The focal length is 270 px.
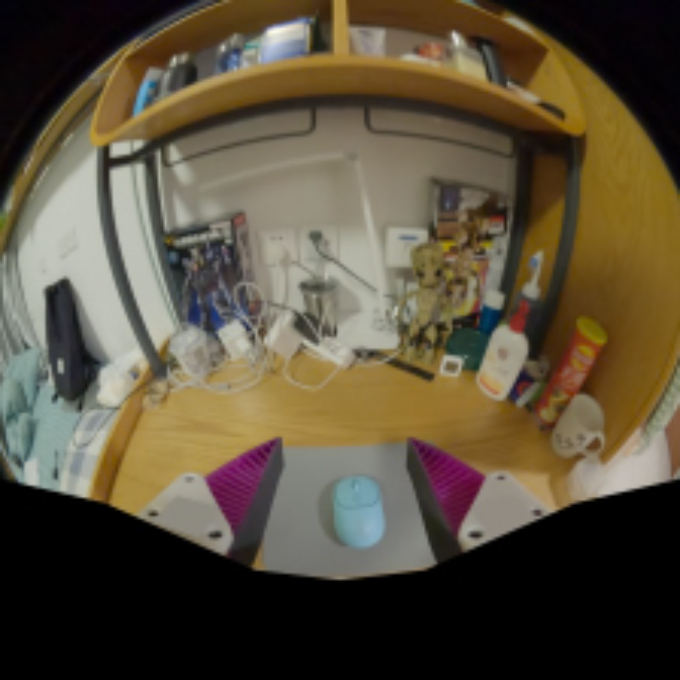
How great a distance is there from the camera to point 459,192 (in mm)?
436

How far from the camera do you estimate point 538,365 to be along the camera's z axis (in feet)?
1.585

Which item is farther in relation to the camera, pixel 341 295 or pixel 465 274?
pixel 341 295

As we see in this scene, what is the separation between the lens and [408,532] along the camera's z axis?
0.275 metres

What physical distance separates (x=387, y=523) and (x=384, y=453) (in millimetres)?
117

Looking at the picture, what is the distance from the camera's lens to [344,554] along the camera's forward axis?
0.841 ft

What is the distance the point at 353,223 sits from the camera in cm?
55.1

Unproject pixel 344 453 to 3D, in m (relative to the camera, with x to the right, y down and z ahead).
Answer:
(0.006, 0.178, 0.387)

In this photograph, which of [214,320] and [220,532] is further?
[214,320]

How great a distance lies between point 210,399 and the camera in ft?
1.589

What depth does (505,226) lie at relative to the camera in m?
0.469

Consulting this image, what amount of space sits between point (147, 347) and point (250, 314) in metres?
0.262

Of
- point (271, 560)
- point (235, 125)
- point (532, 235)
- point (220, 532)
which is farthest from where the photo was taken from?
point (532, 235)

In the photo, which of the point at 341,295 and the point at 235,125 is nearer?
the point at 235,125

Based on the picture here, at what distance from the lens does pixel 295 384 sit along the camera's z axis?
51.6 cm

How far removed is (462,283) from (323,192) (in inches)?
14.73

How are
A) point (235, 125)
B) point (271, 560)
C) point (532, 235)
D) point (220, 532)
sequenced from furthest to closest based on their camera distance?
point (532, 235)
point (235, 125)
point (271, 560)
point (220, 532)

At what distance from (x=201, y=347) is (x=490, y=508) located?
1.895 ft

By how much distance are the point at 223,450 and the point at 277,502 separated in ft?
0.447

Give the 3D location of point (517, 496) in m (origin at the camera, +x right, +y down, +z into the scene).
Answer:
(0.071, 0.063, 0.073)

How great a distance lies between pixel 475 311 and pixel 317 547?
1.992 feet

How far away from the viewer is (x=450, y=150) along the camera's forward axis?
1.420ft

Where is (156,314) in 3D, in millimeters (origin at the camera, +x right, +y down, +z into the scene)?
(-529, -72, 626)
